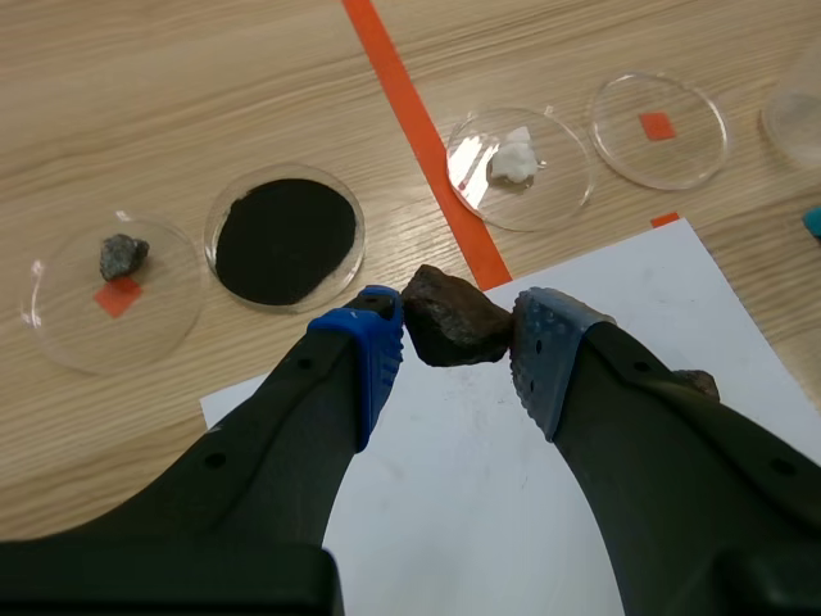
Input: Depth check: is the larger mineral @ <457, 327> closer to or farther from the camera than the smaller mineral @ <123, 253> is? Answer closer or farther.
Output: closer
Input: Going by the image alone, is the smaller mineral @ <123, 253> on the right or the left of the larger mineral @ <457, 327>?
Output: left
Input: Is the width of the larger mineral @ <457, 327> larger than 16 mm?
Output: yes
